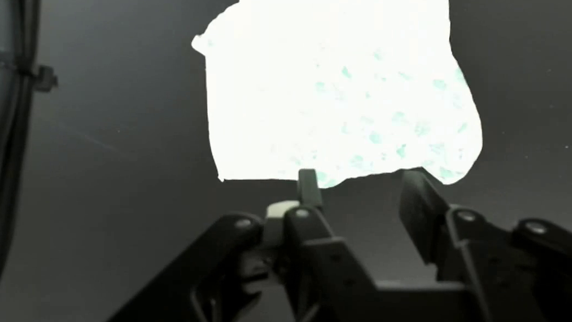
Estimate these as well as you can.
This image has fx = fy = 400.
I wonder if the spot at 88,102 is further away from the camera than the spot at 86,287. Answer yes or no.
no
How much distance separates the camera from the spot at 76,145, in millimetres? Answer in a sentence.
Along the camera's viewing axis, the spot at 76,145 is 352 mm out.
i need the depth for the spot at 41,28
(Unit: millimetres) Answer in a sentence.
Judging by eye, the spot at 41,28 is 307 mm from the camera.
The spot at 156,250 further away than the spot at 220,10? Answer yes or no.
yes
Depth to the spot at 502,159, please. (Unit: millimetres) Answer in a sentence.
From the viewpoint of this photo, the spot at 502,159 is 330 mm away.
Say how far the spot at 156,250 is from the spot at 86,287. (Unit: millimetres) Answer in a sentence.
The vector from the spot at 156,250 to the spot at 86,287 has a length of 101 mm.
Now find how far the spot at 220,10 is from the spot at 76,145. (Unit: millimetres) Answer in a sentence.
The spot at 220,10 lies at a distance from the spot at 76,145 of about 176 mm.
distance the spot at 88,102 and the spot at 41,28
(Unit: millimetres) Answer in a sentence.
Measured in 3D, the distance from the spot at 88,102 to the spot at 41,28 is 64 mm.
